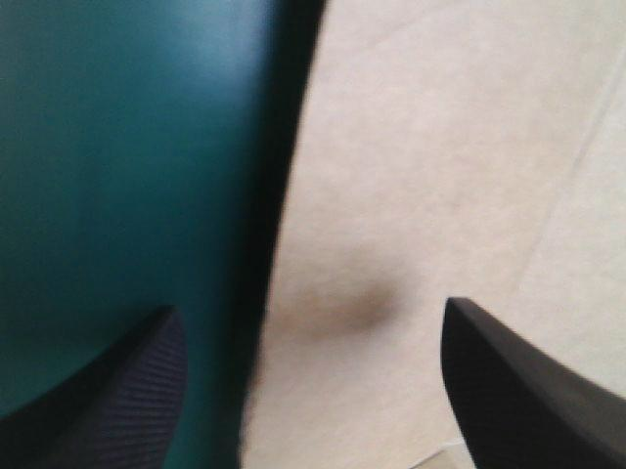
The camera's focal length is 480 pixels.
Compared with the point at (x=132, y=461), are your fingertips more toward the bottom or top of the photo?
top
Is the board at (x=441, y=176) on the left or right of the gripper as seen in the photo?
right
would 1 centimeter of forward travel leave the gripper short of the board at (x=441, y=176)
yes
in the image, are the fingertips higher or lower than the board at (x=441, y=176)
lower
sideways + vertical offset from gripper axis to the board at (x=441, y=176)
3.4 cm right, 3.5 cm up
